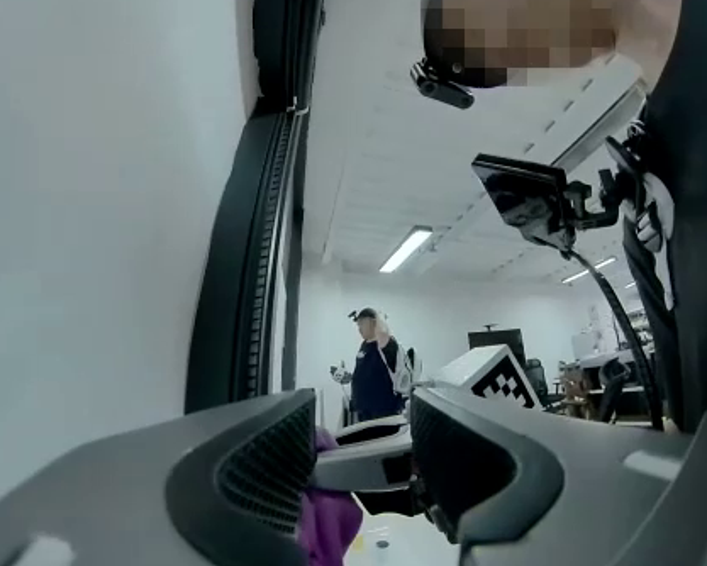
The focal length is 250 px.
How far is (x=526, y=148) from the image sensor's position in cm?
189.2

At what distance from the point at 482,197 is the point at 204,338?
2.988 metres

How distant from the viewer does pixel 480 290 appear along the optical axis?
4.372 m

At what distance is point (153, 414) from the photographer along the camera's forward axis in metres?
0.203

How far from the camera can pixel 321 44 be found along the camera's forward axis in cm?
115.7

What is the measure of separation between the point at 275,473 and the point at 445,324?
4296 mm

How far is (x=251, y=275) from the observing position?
0.344m

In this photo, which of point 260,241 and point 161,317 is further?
point 260,241

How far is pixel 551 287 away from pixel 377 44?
5.536m

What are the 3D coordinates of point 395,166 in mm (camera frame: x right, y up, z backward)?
(390, 1080, -2220)

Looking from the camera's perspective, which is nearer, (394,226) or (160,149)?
(160,149)

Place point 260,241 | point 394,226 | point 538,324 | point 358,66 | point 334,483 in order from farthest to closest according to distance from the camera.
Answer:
point 538,324 → point 394,226 → point 358,66 → point 260,241 → point 334,483

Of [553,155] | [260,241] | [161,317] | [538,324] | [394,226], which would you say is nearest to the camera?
[161,317]

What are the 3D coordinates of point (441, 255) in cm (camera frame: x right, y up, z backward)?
(137.4, 43.2, -383.9)

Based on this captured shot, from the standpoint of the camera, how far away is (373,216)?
9.723ft

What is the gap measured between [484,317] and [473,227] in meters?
1.875

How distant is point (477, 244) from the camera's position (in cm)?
353.8

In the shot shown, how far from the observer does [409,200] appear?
8.864ft

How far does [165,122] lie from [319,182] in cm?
231.3

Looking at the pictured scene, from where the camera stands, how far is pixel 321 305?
11.627ft

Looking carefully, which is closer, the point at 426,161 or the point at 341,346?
the point at 426,161

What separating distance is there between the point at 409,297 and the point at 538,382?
300.2 cm

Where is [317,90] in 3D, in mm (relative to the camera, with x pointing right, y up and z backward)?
(-251, 1298, -1467)
